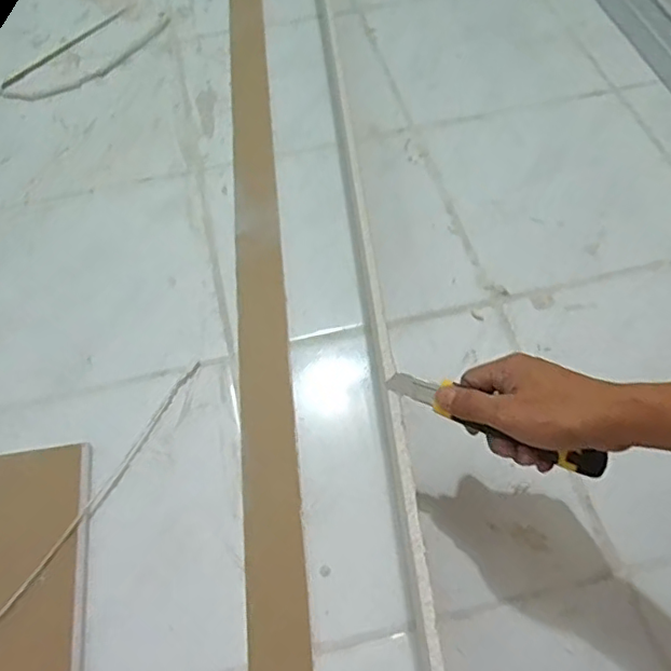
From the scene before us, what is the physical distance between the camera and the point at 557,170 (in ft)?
2.619

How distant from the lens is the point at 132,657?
503mm

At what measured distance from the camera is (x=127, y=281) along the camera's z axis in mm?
723

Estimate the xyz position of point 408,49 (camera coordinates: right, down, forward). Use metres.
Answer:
(0.112, -0.441, 0.941)

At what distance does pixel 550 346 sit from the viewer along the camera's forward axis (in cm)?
65.6

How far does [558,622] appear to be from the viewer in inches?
20.46

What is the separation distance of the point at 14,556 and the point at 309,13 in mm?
877

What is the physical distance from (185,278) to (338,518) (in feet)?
1.109

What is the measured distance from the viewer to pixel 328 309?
70.7 cm

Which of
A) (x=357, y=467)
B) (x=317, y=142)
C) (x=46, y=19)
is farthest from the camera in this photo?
(x=46, y=19)

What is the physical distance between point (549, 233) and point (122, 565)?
1.968 ft

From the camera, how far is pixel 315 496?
577 mm

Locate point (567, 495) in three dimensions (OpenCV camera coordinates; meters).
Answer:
(0.219, 0.151, 0.574)

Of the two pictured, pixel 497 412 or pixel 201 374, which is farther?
pixel 201 374

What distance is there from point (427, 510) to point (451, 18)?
0.792m

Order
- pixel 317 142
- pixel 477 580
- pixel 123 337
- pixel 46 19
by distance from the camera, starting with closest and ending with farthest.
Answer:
1. pixel 477 580
2. pixel 123 337
3. pixel 317 142
4. pixel 46 19

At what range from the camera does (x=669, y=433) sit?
399mm

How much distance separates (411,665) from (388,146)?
632 mm

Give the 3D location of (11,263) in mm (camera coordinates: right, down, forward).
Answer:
(-398, -88, 734)

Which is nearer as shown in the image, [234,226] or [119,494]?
[119,494]

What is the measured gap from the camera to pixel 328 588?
1.745 feet

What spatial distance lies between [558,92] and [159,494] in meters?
0.765
